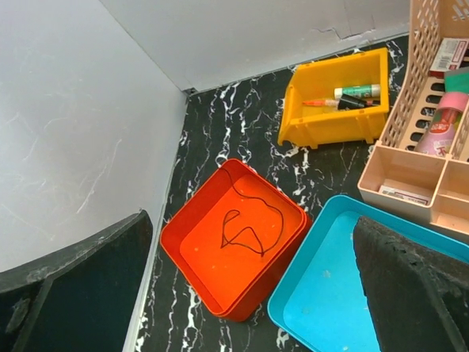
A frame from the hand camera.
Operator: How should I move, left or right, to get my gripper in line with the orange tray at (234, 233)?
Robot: I'm going with left.
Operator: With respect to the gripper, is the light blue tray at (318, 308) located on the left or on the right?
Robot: Confirmed: right.
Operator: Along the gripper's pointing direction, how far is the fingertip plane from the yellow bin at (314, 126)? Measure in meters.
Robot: The yellow bin at (314, 126): 0.308 meters.
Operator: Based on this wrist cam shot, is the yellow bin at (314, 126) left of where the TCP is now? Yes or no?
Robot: no
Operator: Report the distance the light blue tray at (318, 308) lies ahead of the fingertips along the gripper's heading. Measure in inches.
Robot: Estimated 2.9 inches.
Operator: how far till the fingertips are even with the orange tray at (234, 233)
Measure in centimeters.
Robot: It's 20.5 centimeters.
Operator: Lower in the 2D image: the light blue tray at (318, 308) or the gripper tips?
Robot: In the 2D image, the light blue tray at (318, 308) appears lower than the gripper tips.
